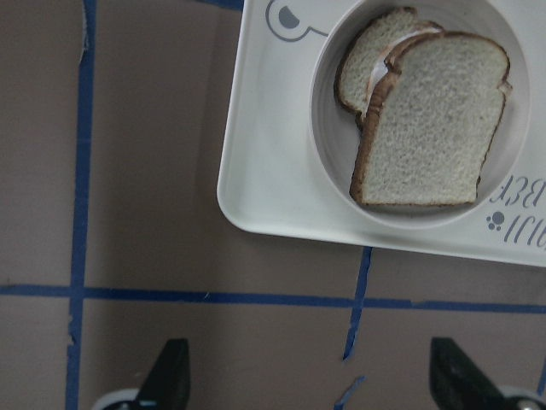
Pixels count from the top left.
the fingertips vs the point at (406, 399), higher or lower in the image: Higher.
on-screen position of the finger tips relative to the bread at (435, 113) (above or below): Below.
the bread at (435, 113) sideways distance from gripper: Right by 0.11 meters.
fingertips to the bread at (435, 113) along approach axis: 0.15 meters.
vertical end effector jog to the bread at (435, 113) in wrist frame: Up by 0.11 meters.
